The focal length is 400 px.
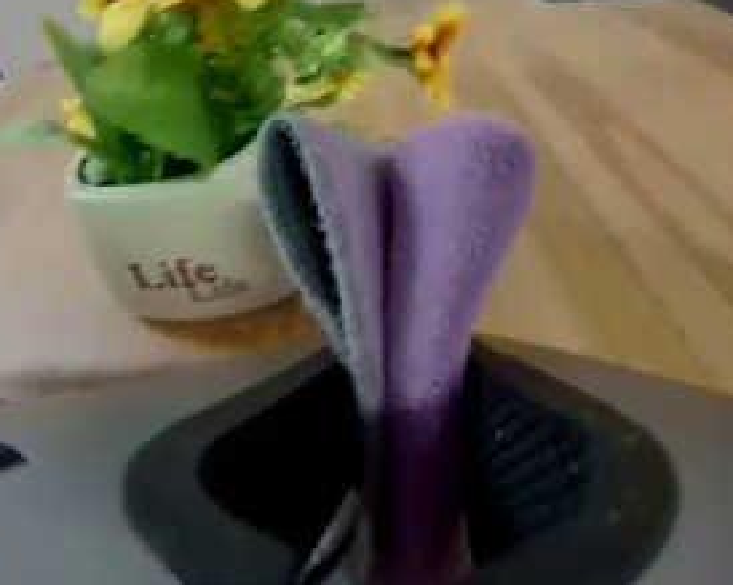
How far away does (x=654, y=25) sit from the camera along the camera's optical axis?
33.9cm

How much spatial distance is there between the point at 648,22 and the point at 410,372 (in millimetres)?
533

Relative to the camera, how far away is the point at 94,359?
7.76 inches

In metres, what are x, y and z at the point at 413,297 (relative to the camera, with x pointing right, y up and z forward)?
(0.010, -0.001, 0.093)

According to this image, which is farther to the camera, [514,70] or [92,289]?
[514,70]

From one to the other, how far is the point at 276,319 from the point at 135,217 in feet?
0.258

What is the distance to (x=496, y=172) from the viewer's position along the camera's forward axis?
0.090 metres

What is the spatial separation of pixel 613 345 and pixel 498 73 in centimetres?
26.8

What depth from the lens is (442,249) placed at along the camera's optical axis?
91 millimetres

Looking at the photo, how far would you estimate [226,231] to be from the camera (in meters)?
0.163

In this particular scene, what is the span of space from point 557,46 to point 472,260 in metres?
0.377

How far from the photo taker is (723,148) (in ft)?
0.686

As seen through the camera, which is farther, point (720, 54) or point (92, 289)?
point (720, 54)

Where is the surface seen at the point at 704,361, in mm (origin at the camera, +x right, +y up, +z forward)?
(138, -40, 146)

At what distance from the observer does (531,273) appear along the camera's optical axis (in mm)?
189

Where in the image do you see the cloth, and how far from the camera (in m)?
(421, 236), 0.092 m

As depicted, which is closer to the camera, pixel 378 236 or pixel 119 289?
pixel 378 236

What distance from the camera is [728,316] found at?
0.152 meters
